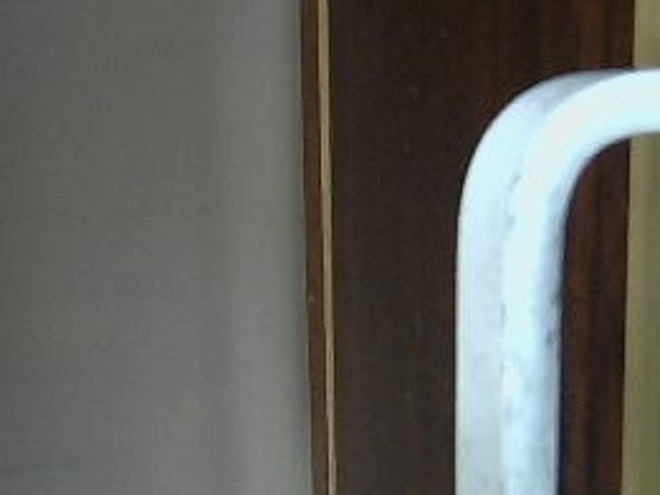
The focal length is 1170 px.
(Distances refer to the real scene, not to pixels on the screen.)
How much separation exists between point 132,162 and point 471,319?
0.491ft

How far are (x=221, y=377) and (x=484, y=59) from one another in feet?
0.385

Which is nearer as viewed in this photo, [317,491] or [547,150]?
[547,150]

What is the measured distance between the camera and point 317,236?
11.48 inches

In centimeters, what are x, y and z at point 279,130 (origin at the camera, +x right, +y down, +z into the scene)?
(-1.3, -2.9, 29.1)

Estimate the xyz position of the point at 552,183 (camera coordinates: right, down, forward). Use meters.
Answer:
(0.025, -0.007, 0.138)

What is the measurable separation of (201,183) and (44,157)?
1.53 inches

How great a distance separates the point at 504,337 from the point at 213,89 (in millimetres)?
159

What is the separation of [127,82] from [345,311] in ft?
0.245

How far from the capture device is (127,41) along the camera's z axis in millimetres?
274

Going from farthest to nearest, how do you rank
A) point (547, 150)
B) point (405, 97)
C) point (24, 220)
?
point (24, 220), point (405, 97), point (547, 150)

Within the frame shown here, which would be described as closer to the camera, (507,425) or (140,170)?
(507,425)

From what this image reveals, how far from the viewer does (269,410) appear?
0.299m

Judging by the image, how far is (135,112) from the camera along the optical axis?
0.906 ft

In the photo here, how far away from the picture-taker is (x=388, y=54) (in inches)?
9.80

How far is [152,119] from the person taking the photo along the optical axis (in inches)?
10.95

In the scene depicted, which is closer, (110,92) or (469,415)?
(469,415)

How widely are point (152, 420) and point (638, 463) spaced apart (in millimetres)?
149

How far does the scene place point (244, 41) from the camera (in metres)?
0.285

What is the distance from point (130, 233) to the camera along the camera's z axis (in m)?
0.279

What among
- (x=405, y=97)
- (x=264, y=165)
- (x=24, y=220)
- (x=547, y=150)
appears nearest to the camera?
(x=547, y=150)

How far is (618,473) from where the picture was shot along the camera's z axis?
0.564 feet

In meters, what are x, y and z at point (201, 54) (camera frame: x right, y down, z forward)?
(-0.031, -0.046, 0.281)
